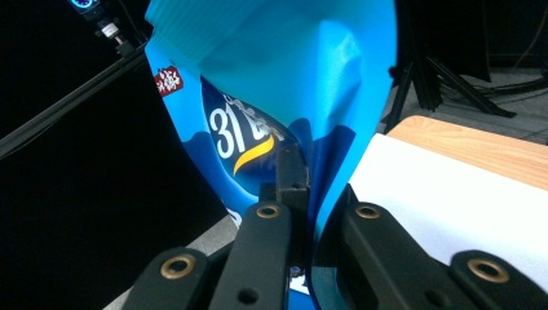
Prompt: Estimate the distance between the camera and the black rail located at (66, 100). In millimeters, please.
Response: 894 millimeters

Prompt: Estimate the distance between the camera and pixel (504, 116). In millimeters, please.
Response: 1244 millimeters

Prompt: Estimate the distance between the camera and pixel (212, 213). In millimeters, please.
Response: 1351 millimeters

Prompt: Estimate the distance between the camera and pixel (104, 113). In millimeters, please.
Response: 964 millimeters

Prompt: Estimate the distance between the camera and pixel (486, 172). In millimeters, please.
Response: 395 millimeters

